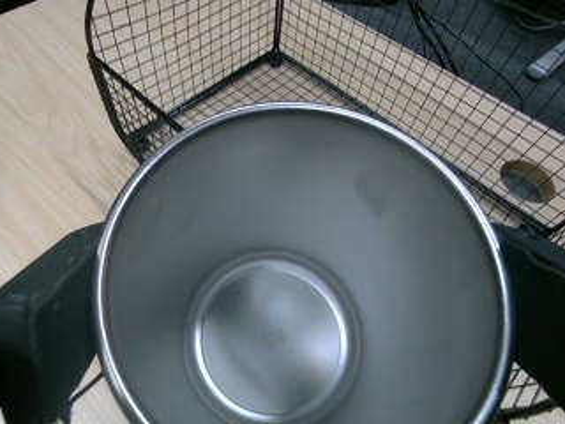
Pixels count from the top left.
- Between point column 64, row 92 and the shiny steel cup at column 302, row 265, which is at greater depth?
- point column 64, row 92
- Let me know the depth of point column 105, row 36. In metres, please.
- 0.424 metres
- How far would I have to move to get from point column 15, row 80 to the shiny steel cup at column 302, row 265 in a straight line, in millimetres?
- 418 millimetres
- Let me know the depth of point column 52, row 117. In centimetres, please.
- 35.6 centimetres
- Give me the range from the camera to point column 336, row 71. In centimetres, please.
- 42.8 centimetres
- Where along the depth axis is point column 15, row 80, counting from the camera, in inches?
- 14.9 inches
